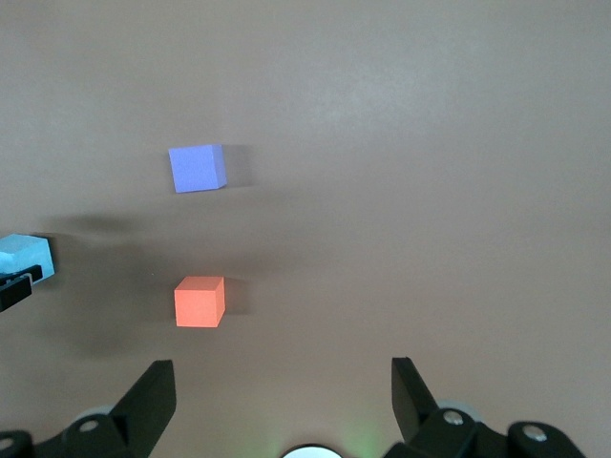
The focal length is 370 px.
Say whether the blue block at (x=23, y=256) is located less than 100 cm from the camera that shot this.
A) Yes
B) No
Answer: A)
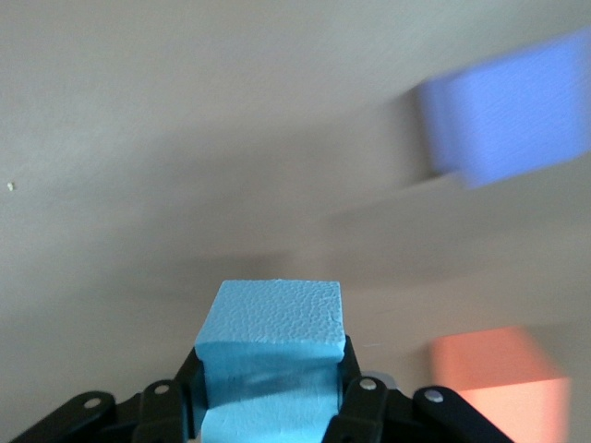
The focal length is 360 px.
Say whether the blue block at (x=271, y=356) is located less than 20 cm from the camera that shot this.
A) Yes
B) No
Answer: A)
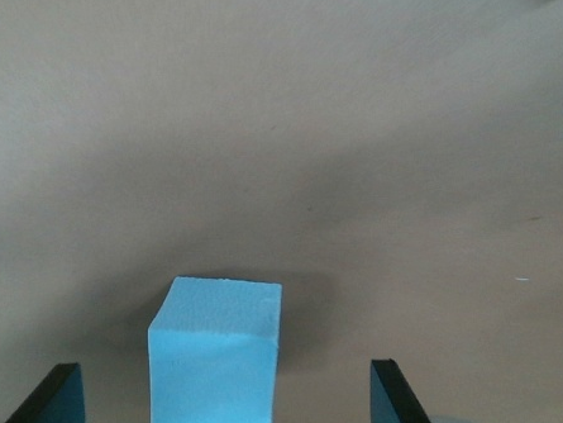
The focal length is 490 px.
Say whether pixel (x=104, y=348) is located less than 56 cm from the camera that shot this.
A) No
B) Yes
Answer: B)
